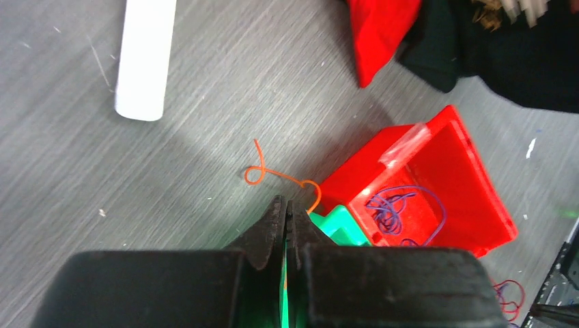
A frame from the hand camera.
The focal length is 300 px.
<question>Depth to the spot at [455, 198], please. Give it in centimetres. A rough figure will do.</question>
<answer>Maybe 28 cm.</answer>
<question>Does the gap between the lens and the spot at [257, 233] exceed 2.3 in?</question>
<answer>Yep.</answer>
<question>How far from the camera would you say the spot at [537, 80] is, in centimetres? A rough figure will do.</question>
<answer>Maybe 26 cm.</answer>
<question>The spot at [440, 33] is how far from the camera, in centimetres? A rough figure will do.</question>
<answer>That's 28 cm.</answer>
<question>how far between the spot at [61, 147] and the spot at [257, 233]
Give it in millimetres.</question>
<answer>I get 182 mm.</answer>
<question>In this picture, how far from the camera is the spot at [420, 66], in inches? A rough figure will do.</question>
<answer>Close to 11 in.</answer>
